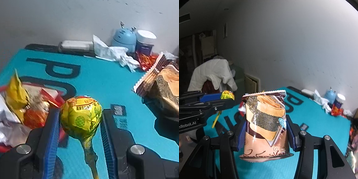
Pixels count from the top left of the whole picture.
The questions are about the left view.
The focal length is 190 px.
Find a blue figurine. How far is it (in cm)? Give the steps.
Position in the image: (124, 38)
Opposite edges: (114, 32), (135, 42)
Span in the image = sqrt((135 - 114)^2 + (42 - 32)^2) = 23 px
Physical span ≈ 8.3 cm
Distance = focal length * physical span / span in the image = 190 * 8.3 / 23 = 68.6 cm
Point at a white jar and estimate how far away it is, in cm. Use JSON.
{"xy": [146, 41], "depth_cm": 63.8}
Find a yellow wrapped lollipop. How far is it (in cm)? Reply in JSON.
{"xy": [81, 118], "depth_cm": 10.5}
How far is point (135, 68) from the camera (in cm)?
61.3
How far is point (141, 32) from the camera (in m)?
0.658
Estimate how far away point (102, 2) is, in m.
0.644
